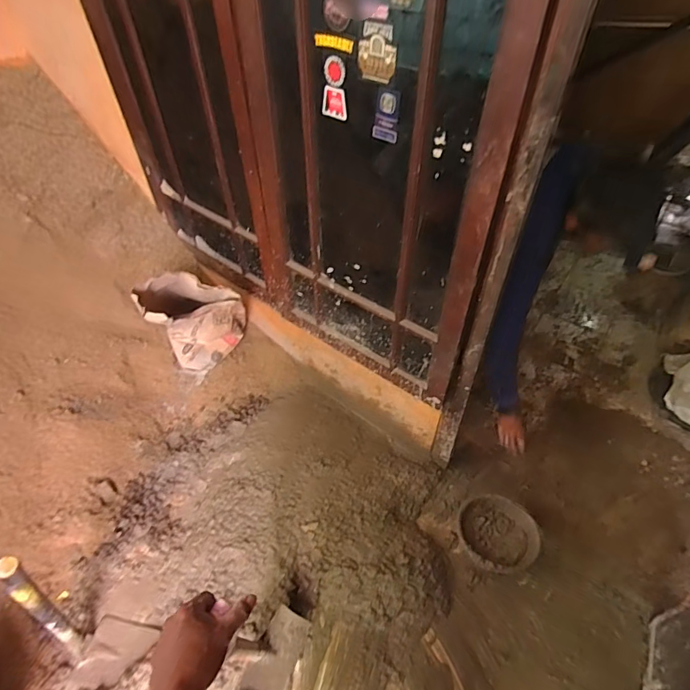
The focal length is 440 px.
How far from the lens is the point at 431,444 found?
5.128ft

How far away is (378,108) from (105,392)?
53.73 inches

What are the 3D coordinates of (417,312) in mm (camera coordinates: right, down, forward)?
(198, -90, 1196)

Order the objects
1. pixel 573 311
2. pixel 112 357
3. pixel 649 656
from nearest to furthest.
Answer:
1. pixel 649 656
2. pixel 112 357
3. pixel 573 311

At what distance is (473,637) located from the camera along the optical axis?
1.309m

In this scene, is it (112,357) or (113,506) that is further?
(112,357)

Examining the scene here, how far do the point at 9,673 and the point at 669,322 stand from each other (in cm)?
268.1

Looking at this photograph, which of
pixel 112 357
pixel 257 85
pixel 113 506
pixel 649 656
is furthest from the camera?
pixel 112 357

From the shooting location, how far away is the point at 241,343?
1.876 metres

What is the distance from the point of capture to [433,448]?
61.82 inches

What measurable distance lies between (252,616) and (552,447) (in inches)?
47.99

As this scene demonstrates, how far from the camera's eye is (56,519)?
55.52 inches

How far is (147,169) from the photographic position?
170.3 cm

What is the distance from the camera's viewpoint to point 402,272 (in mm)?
1144

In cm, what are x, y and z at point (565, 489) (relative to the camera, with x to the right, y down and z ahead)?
(79.2, 51.8, 156.6)

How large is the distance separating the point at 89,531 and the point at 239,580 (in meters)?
0.526

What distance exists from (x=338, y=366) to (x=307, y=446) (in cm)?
32.3

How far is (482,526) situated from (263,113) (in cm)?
137.9

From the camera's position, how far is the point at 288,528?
146.0 centimetres

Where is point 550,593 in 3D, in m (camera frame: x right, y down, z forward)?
(0.627, 0.758, 1.333)

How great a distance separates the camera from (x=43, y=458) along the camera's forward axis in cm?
142.9

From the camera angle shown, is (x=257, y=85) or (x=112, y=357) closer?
(x=257, y=85)

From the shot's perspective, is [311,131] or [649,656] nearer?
[311,131]
